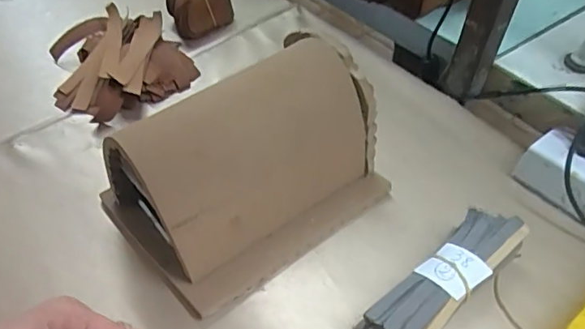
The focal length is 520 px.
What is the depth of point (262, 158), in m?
0.37
